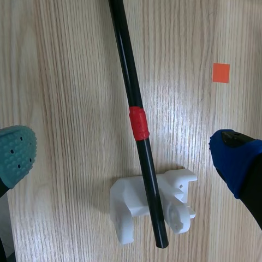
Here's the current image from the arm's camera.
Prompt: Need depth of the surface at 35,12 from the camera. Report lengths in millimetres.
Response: It's 167 millimetres away.

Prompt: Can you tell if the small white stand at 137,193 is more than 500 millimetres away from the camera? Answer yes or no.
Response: no

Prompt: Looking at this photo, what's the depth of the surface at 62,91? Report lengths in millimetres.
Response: Close to 182 millimetres.

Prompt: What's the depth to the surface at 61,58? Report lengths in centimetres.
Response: Roughly 17.7 centimetres from the viewpoint.

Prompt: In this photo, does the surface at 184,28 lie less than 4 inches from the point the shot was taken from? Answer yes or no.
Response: no

